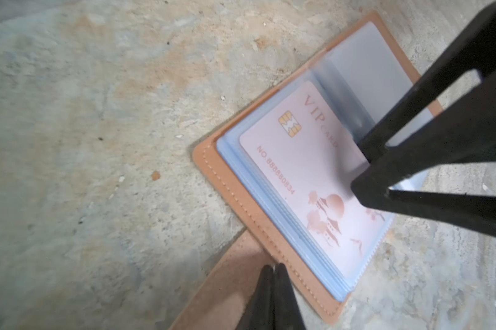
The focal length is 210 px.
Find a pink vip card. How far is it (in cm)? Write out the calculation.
Location: (302, 149)
Endpoints: (273, 109), (375, 244)
Size in pixels = sqrt((375 - 273)^2 + (244 - 109)^2) = 169 px
Physical size ≈ 9.0 cm
Depth = focal length * physical size / size in pixels = 210 * 9.0 / 169 = 11.2 cm
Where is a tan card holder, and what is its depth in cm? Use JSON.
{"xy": [208, 159], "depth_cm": 9.2}
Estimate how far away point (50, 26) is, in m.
0.08
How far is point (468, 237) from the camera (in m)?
0.15
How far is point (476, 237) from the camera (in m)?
0.15
